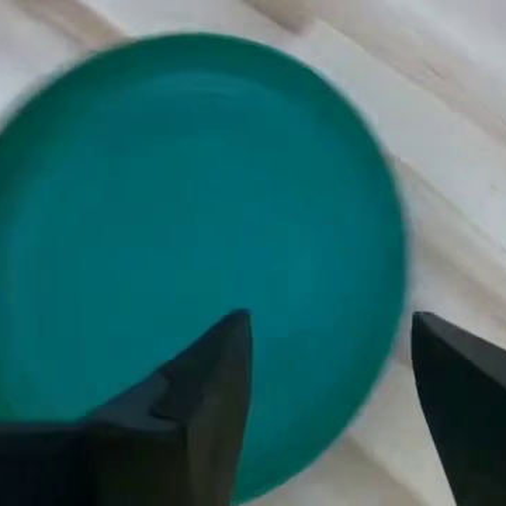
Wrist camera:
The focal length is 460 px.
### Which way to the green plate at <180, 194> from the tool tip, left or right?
Left.

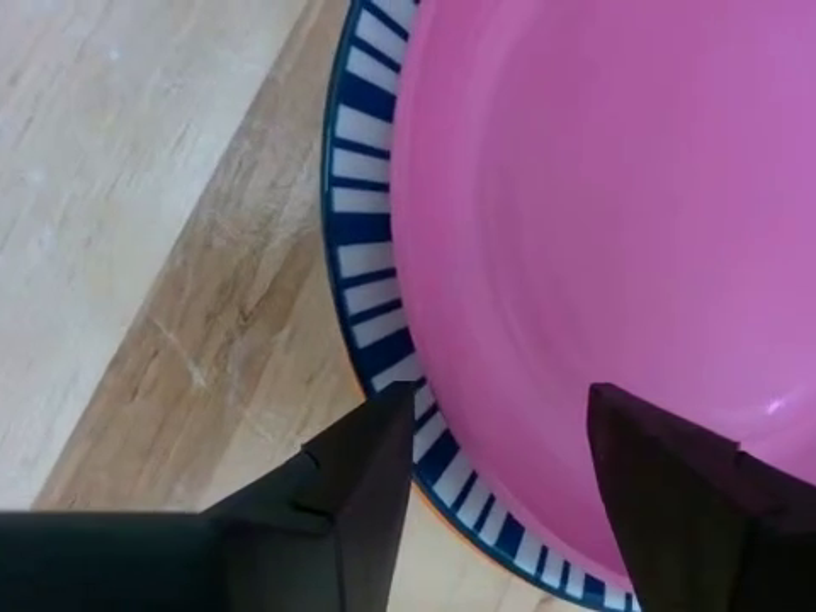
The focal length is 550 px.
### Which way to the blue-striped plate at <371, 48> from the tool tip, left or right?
Left.

